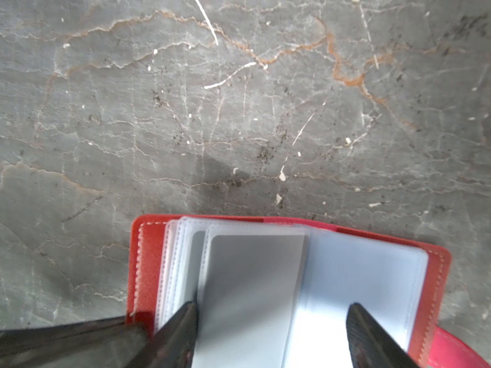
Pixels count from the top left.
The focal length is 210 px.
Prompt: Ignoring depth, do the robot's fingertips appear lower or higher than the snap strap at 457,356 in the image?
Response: The robot's fingertips are higher in the image.

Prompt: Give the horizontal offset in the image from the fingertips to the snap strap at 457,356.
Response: 98 mm to the right, more or less.

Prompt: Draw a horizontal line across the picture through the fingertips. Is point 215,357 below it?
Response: Yes.

